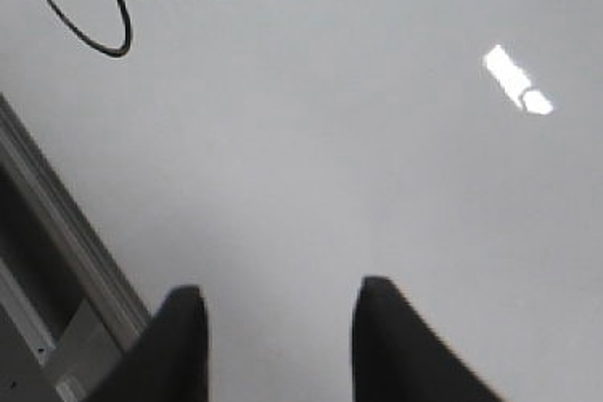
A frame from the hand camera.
- How far is the whiteboard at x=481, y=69 in front of your fingers, counting only the gripper's forward direction?
- Roughly 16.1 centimeters.
- Tell me the sideways offset of the whiteboard relative to the end effector.
- 6.8 centimeters right, more or less.
